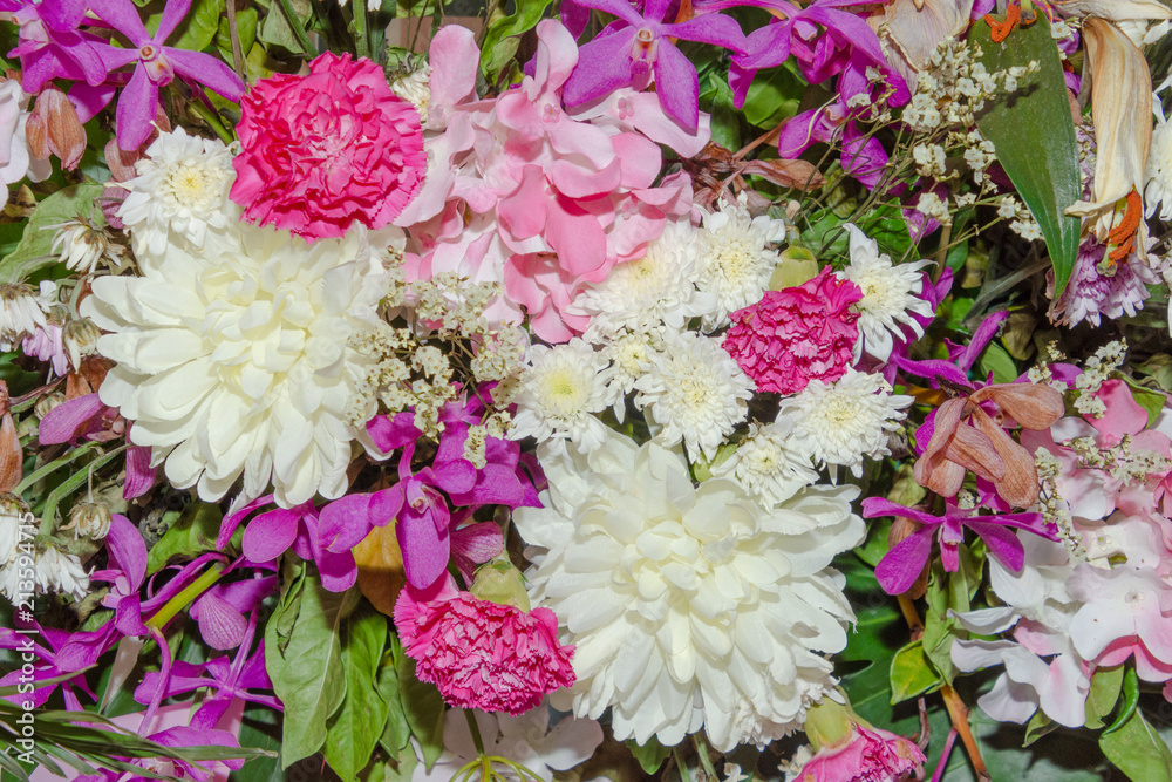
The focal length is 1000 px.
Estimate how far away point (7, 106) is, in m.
0.351
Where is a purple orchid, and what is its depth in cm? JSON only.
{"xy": [952, 538], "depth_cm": 36.0}
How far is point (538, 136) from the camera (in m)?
0.334
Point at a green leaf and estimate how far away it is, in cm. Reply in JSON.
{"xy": [1035, 135], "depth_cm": 33.9}
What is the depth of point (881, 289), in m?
0.337
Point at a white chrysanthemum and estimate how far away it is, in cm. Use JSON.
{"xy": [688, 593], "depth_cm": 34.8}
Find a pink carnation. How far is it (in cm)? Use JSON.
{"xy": [327, 150], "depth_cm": 31.8}
